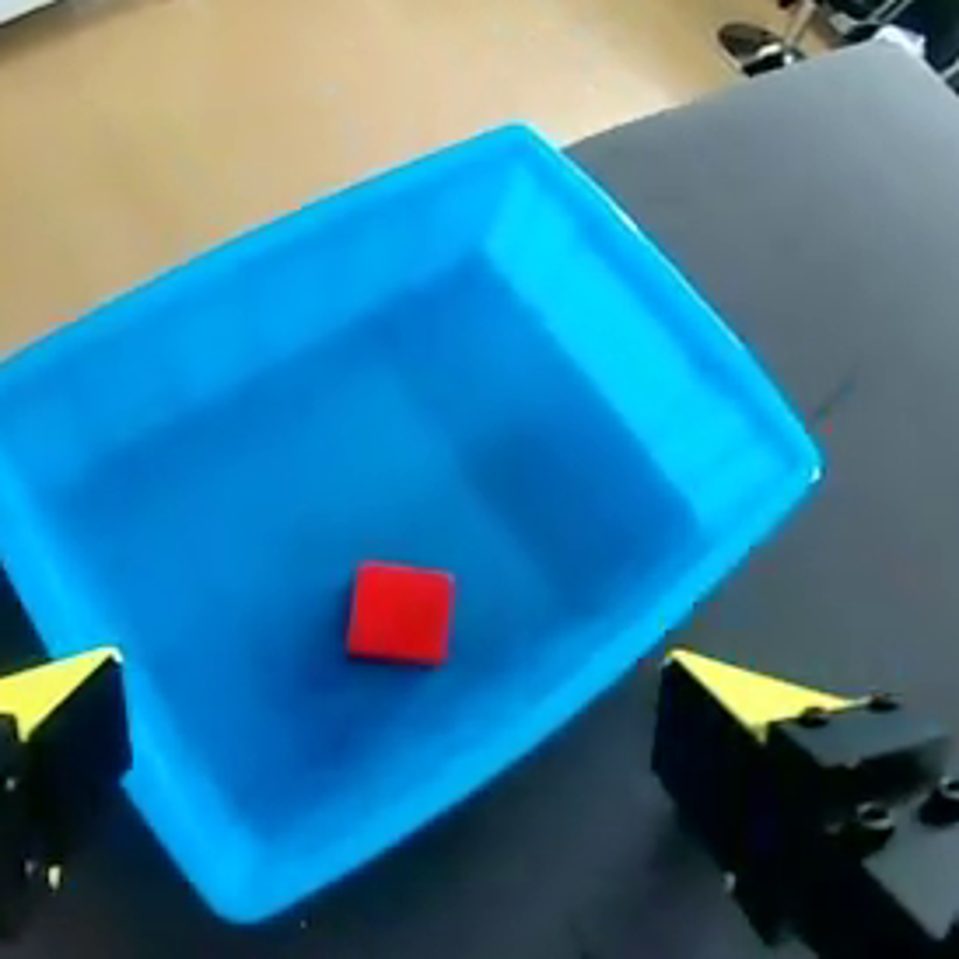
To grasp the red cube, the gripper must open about 3.2 cm.
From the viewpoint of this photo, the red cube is 21.7 cm away.
